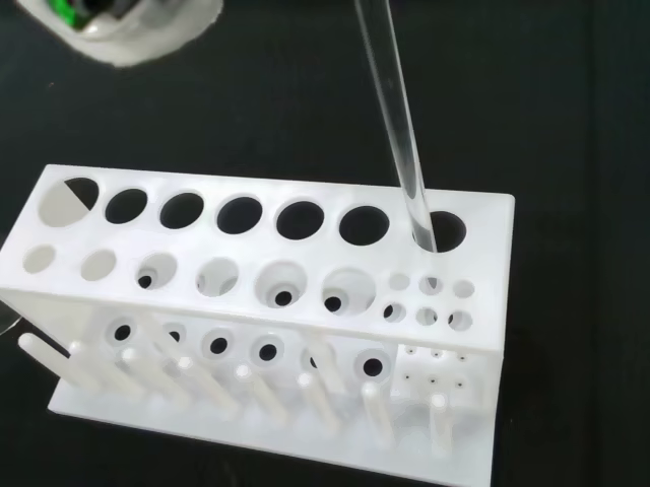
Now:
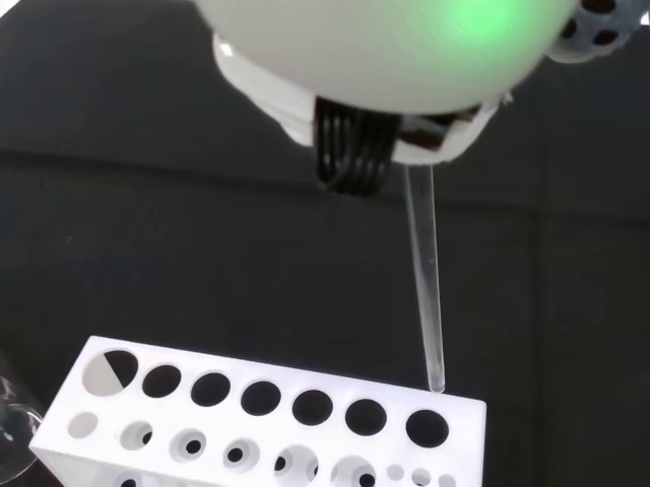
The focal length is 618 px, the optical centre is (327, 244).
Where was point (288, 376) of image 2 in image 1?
[273, 189]
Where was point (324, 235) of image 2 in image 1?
[332, 53]
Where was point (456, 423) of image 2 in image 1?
[475, 222]
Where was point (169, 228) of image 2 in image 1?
[156, 65]
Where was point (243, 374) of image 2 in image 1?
[219, 192]
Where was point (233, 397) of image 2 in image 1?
[206, 216]
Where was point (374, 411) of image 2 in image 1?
[377, 219]
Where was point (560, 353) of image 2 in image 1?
[618, 154]
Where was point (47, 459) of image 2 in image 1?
[8, 299]
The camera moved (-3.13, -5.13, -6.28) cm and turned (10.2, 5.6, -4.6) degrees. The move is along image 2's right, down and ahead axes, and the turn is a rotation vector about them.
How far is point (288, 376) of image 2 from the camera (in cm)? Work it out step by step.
In image 1: (273, 189)
Lens distortion: small
With the camera's turn undone = (273, 189) rotated by (-10.2, -5.6, 4.6) degrees = (212, 293)
Parallax in y = 293 - 376 = -83 px
Pixels from centre = 293 - 244 = 49 px
Depth = (focal length * move down - pixels from centre * move ahead) / parallax = (618 * (-5.13) - 49 * (-6.28)) / (-83) = (-3170.34 - (-307.72)) / (-83) = -2862.62 / (-83) = 34.5 cm
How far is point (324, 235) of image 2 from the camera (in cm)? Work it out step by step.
In image 1: (332, 53)
Lens distortion: small
With the camera's turn undone = (332, 53) rotated by (-10.2, -5.6, 4.6) degrees = (283, 167)
Parallax in y = 167 - 235 = -68 px
Pixels from centre = 167 - 244 = -77 px
Depth = (focal length * move down - pixels from centre * move ahead) / parallax = (618 * (-5.13) - (-77) * (-6.28)) / (-68) = (-3170.34 - 483.56) / (-68) = -3653.9 / (-68) = 53.7 cm
